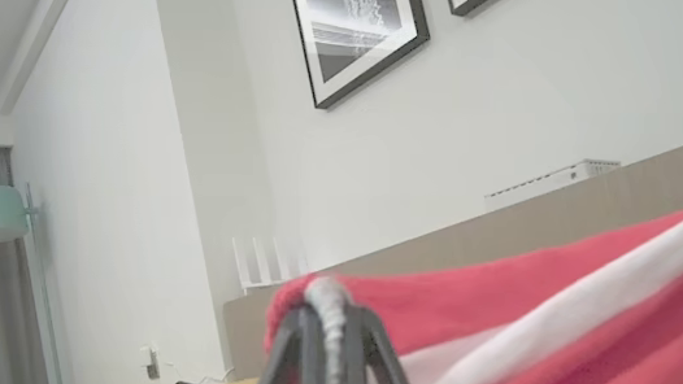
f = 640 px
Operator: quick check: the point at (288,7) or the point at (630,40) closer to cam? Format: JSON
Robot: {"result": "point at (630,40)"}
Operator: quick check: the point at (373,201) or the point at (649,142) closer to cam? Format: JSON
Robot: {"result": "point at (649,142)"}
Operator: quick check: the point at (0,20) or the point at (394,178) closer to cam? Format: JSON
Robot: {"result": "point at (394,178)"}
